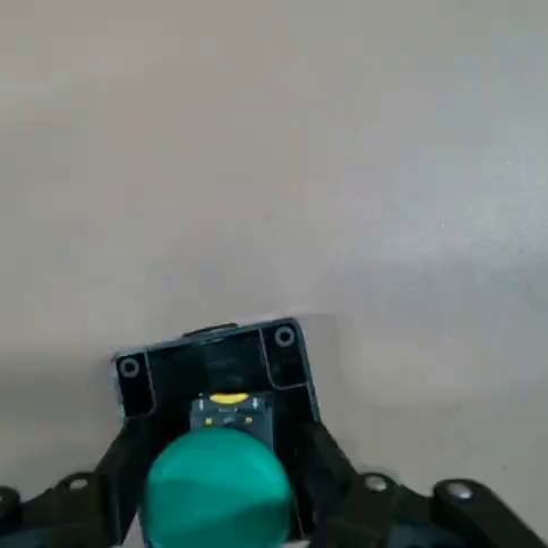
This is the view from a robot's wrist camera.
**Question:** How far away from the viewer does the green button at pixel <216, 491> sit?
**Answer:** 121 mm

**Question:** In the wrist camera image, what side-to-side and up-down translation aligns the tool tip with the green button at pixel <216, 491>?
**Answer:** 2 mm left, 1 mm down

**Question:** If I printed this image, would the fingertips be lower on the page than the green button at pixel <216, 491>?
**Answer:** no

